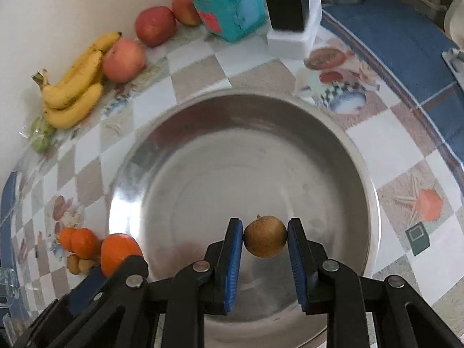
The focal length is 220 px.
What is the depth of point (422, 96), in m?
0.185
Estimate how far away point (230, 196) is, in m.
0.188
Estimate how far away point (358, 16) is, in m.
0.246
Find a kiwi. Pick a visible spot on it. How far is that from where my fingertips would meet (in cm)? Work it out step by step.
Where the fingertips would meet: at (264, 229), depth ≈ 12.9 cm
Kiwi: at (265, 236), depth ≈ 11.6 cm
Ahead = object depth - fingertip depth = 11.6 - 12.9 = -1.3 cm
Right of the fingertips ≈ 0.0 cm
Down from the fingertips ≈ 0.0 cm
Distance = √(ahead² + right² + down²) = √((-1.3)² + 0.0² + 0.0²) = 1.3 cm
